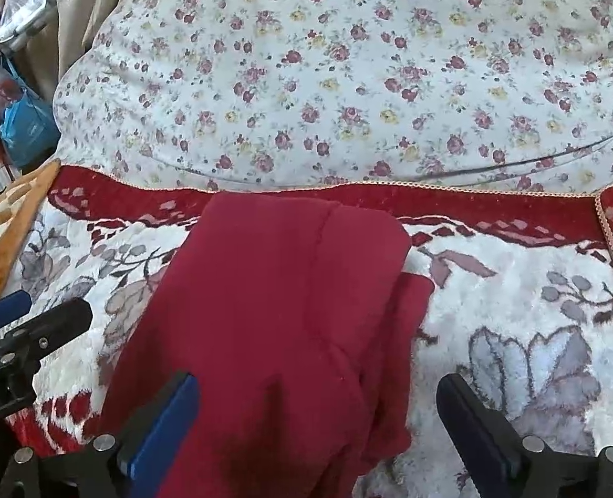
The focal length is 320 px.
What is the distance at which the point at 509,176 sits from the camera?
1.294 ft

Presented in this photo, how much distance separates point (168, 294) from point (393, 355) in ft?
0.520

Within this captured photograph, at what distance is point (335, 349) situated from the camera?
0.515 feet

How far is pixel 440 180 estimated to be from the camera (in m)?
0.431

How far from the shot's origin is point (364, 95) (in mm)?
438

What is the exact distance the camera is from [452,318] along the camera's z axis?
0.233m

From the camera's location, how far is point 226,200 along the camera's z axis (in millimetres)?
277

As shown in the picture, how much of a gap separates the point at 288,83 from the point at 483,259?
15.12 inches

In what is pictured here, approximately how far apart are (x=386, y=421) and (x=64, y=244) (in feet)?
1.964

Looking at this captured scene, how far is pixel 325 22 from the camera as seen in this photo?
0.428 metres

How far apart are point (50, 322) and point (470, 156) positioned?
0.486m

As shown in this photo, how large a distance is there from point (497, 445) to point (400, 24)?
53.9 centimetres

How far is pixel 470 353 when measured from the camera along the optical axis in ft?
0.673

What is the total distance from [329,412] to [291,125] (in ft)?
1.429

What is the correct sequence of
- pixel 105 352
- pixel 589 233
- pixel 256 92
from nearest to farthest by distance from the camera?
pixel 105 352, pixel 589 233, pixel 256 92

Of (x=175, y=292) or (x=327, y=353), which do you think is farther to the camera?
(x=175, y=292)

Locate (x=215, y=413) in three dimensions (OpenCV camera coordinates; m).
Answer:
(-0.049, 0.084, 0.147)

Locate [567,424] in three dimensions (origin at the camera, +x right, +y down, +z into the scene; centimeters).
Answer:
(17.9, 11.4, 14.1)

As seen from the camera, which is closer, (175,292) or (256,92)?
(175,292)

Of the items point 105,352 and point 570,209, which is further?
point 570,209

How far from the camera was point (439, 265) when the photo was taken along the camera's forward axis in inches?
11.35

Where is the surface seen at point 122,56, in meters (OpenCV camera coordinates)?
(-0.418, -0.451, 0.553)

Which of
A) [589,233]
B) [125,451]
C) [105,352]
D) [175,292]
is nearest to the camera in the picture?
[125,451]
